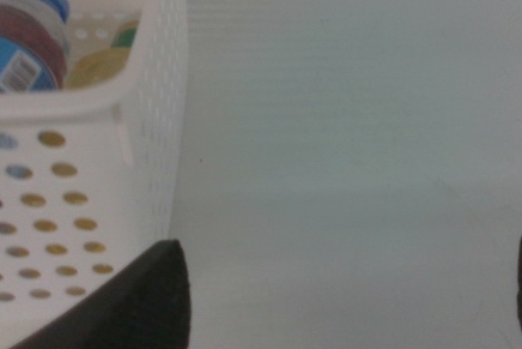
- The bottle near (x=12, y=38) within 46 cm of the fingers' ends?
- Yes.
